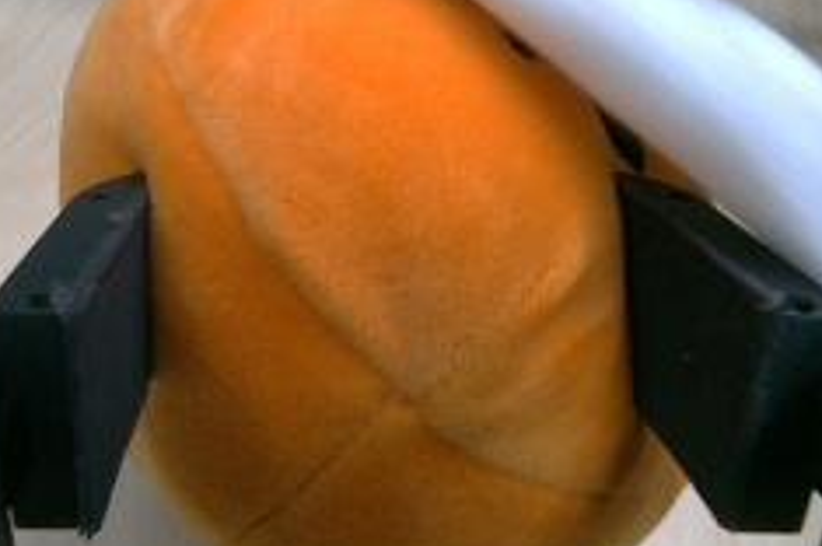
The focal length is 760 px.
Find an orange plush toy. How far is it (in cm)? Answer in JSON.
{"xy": [397, 446], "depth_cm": 7.6}
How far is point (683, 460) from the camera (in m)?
0.076
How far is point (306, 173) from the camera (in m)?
0.077
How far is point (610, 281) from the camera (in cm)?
8.3
